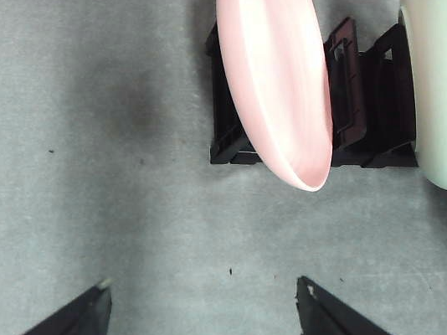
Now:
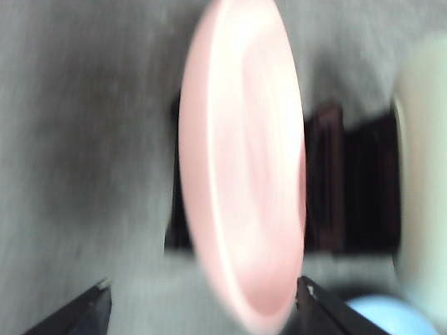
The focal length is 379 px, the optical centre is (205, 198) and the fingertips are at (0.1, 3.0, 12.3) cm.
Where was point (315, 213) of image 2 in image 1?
[340, 123]
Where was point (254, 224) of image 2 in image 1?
[289, 126]
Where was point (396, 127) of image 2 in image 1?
[405, 35]
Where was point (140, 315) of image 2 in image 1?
[195, 210]
